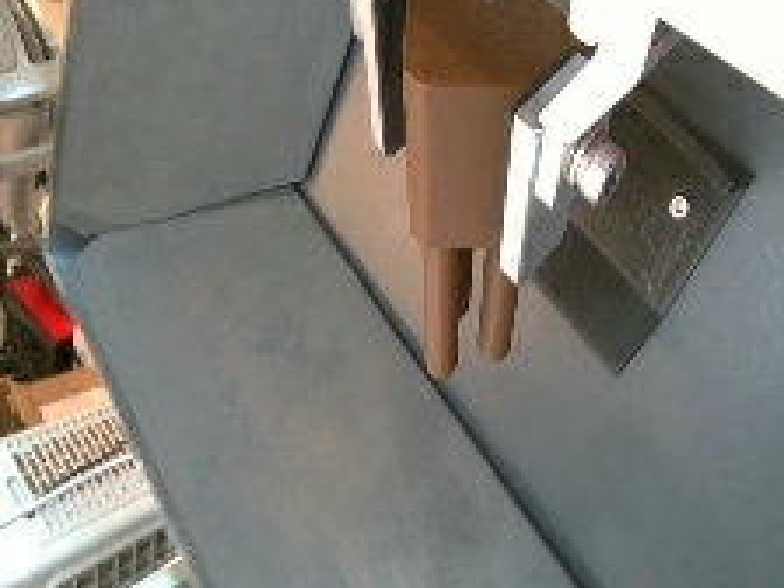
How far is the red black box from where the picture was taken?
243.5 cm
